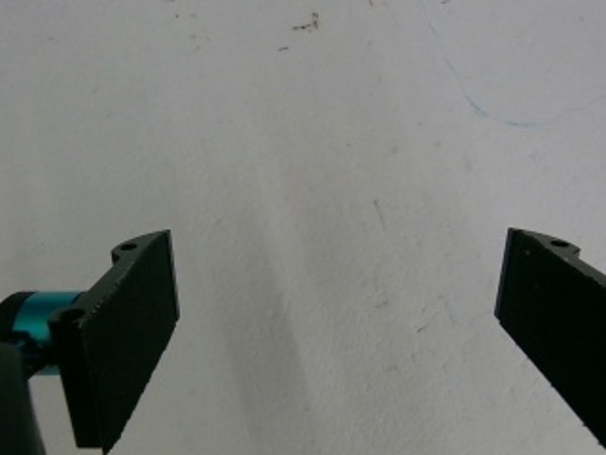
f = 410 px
Of the spot at column 362, row 387 and the spot at column 580, row 171, the one with the larger depth is the spot at column 580, row 171.
The segment joining the spot at column 356, row 171 and the spot at column 400, row 154 has a length of 2.3cm.
In camera coordinates, the spot at column 400, row 154 has a depth of 19.5cm.
